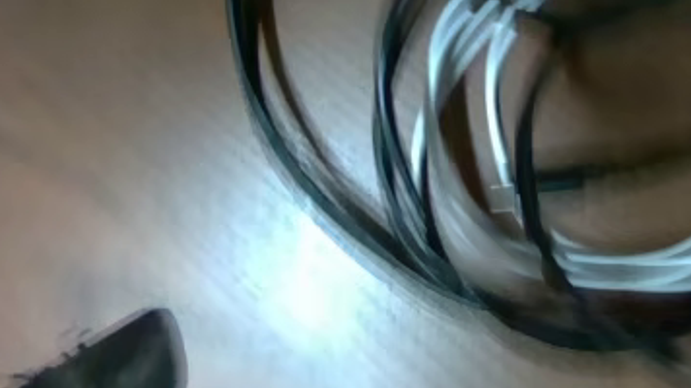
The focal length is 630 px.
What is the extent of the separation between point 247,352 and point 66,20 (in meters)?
0.136

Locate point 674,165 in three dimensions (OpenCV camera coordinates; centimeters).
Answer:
(9.8, -0.8, 17.5)

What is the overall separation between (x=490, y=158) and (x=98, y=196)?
14.7 cm

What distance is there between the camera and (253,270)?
0.234m

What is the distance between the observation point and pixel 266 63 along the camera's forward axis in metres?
0.214

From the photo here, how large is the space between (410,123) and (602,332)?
0.090 metres

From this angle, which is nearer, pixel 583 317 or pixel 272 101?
pixel 583 317

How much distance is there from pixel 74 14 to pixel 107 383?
0.603ft

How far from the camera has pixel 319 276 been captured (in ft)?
0.737

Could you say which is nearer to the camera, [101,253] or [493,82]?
[493,82]

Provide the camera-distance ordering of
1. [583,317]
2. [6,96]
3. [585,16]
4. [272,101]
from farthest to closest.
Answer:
[6,96] > [272,101] > [583,317] > [585,16]

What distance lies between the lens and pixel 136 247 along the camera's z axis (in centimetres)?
24.9

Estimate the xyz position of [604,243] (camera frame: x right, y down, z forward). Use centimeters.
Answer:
(8.0, 1.6, 18.8)

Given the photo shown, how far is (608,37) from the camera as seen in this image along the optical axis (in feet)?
0.569

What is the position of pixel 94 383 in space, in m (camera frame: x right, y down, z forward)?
(-0.031, 0.023, 0.086)

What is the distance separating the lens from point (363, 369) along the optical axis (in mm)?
227

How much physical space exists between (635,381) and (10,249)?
0.237m

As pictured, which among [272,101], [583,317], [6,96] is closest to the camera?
[583,317]

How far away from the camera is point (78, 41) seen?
238 mm

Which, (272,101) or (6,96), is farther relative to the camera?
(6,96)

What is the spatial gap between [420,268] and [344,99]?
6.1 cm

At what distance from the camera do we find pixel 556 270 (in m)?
0.195

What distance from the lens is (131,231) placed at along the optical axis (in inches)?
9.77
